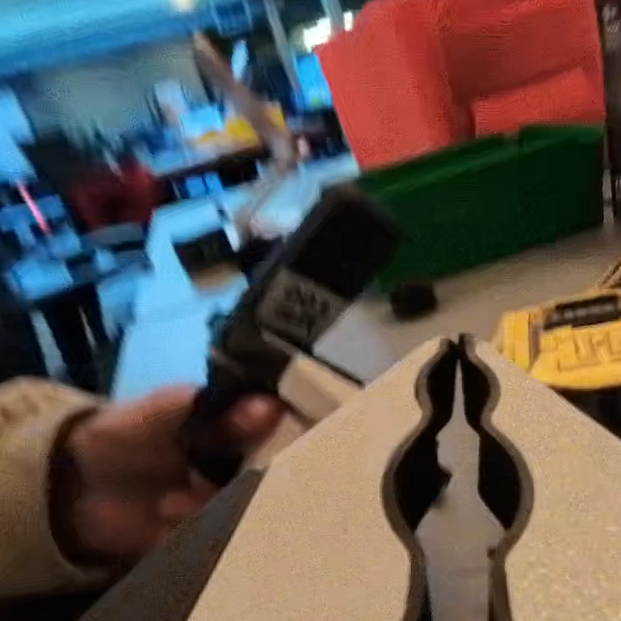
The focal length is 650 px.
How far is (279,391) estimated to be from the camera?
0.771ft

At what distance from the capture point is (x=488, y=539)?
0.28 m

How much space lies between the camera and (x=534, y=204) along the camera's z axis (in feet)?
2.21

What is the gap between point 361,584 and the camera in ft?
0.24

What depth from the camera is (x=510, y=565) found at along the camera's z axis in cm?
7.2

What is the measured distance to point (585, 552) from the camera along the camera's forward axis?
0.07m

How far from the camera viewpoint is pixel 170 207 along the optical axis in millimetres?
3561
